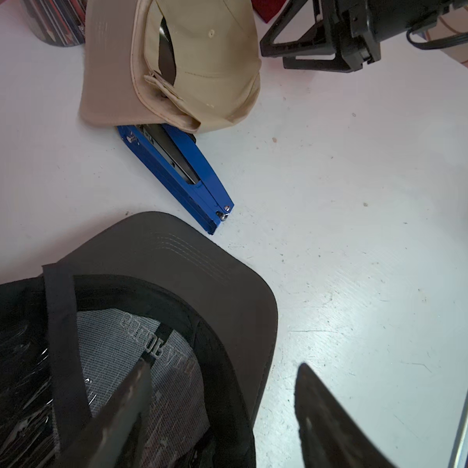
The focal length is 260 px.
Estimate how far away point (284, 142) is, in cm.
33.6
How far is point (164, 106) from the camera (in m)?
0.254
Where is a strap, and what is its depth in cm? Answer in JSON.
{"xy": [68, 387], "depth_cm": 15.9}
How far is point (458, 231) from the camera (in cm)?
33.2
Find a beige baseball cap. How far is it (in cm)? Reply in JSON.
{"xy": [128, 94], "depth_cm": 27.6}
